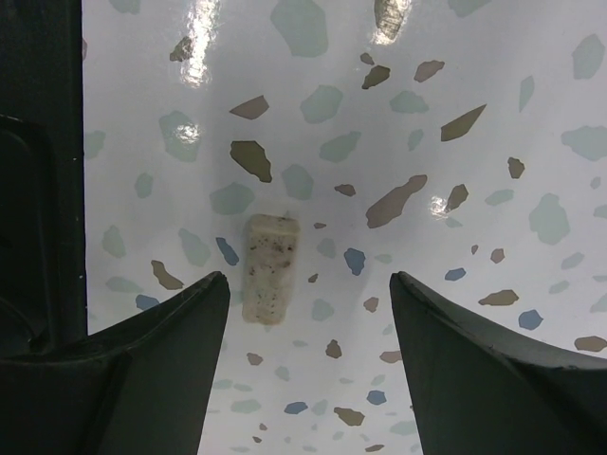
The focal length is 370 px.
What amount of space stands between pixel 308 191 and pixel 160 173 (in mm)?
59

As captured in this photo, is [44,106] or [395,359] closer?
[44,106]

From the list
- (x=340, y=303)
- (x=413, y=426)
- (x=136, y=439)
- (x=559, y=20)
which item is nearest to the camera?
(x=136, y=439)

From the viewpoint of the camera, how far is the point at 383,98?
5.21 inches

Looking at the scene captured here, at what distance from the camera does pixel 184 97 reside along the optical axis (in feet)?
0.429

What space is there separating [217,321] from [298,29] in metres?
0.102

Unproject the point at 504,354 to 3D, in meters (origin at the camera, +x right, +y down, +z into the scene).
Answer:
(0.035, 0.022, 0.066)

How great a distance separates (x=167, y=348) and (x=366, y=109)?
0.101 metres

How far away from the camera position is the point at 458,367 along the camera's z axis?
3.12 inches

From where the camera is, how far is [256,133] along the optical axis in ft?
0.454

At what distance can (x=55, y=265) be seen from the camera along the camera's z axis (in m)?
0.167

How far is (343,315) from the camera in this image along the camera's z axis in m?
0.191

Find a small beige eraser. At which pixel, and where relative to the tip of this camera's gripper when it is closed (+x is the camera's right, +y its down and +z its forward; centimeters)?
(268,268), offset (-1.7, -0.3, 1.1)

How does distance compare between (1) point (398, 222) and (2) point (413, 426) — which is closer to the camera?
(1) point (398, 222)

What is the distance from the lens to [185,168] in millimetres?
146

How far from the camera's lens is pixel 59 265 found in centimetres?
16.8

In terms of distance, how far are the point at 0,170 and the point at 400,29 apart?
5.87 inches

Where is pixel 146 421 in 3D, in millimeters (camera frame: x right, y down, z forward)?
(-34, 39, 77)
